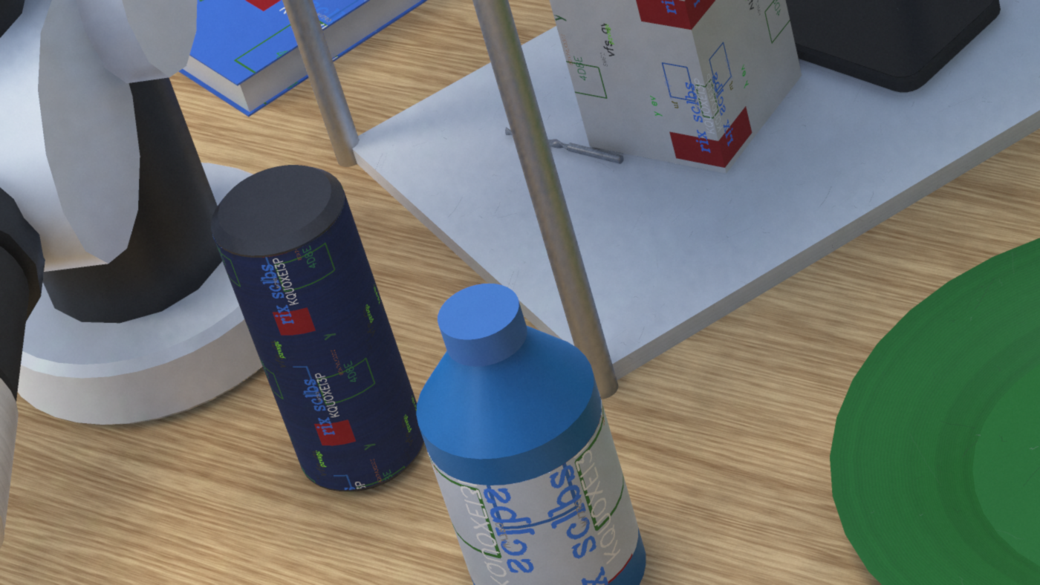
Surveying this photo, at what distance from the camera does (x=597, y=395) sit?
1144 mm

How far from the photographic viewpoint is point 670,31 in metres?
1.310

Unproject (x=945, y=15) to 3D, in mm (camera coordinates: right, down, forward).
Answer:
(188, -122, 1388)

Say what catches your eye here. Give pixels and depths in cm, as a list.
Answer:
- can (319, 326): 120.5 cm

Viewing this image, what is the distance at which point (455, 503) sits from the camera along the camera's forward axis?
1152mm

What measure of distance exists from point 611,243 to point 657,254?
23 mm

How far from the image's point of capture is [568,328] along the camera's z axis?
51.11 inches

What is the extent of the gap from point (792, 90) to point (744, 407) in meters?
0.194

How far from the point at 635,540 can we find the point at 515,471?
0.260ft

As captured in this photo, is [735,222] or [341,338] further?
[735,222]

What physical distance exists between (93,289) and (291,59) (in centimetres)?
21.3

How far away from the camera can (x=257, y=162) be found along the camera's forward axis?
145.4cm

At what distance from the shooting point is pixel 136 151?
49.36 inches

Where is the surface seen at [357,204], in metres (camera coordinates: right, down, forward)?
(-0.073, -0.040, 1.412)

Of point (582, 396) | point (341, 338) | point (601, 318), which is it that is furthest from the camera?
point (601, 318)

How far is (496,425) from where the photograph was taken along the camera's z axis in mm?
1120

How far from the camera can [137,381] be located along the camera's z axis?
131.1 cm

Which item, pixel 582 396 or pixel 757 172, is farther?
pixel 757 172
